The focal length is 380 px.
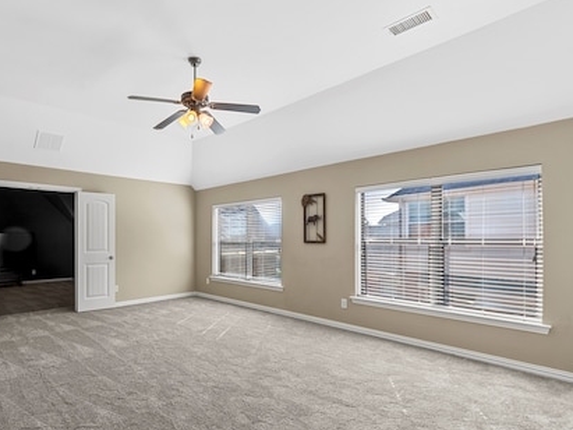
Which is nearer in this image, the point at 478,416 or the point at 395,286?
the point at 478,416

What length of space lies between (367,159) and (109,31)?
135 inches

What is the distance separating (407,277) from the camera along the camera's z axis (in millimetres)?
4975

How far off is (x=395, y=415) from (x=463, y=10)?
124 inches

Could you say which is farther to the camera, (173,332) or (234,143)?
(234,143)

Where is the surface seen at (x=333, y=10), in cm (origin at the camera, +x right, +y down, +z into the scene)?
(34, -160, 314)

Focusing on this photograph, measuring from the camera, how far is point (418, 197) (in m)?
4.92

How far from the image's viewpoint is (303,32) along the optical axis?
3.43 m

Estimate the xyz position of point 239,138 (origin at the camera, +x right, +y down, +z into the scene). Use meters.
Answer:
(-0.81, -1.22, 6.09)

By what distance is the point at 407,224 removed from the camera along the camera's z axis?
5.00m

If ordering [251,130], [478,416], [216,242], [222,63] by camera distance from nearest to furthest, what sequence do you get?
[478,416] < [222,63] < [251,130] < [216,242]

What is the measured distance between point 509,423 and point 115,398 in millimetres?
2971

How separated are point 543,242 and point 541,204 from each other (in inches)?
14.2

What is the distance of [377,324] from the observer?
504 centimetres

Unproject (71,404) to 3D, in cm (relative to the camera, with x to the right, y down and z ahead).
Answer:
(-170, 149, 266)

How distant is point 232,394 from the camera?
3.04 meters

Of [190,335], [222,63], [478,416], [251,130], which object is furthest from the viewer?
[251,130]

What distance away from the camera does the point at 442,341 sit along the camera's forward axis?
4.51 m

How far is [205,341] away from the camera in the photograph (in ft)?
14.6

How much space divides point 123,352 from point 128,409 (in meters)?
1.39

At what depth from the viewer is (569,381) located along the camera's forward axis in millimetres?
3786

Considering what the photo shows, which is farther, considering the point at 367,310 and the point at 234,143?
the point at 234,143

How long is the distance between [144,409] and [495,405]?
2.76m
